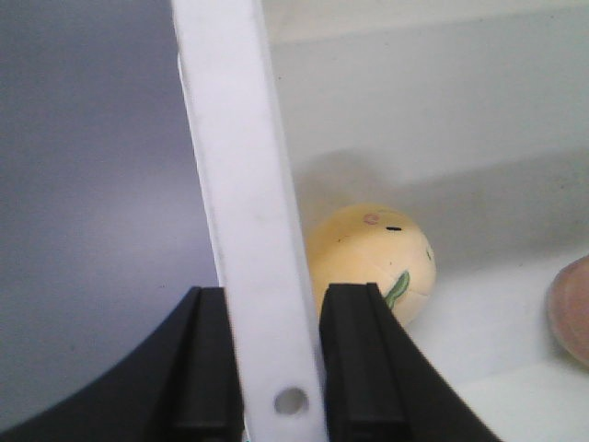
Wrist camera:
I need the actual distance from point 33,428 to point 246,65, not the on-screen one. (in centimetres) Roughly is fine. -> About 6 cm, straight-line.
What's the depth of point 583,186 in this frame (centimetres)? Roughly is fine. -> Around 34 cm.
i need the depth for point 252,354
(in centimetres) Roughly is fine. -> 8 cm from the camera.
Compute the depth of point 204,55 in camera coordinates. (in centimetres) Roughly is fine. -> Roughly 8 cm.
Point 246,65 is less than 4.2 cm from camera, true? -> No.
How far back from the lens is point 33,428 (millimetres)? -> Looks like 60 mm.
